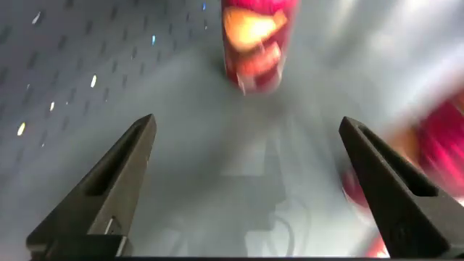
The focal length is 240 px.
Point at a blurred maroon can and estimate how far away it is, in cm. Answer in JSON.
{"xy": [253, 43], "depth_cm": 20.2}
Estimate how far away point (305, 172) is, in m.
0.223
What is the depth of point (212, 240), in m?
0.202
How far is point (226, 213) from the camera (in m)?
0.211
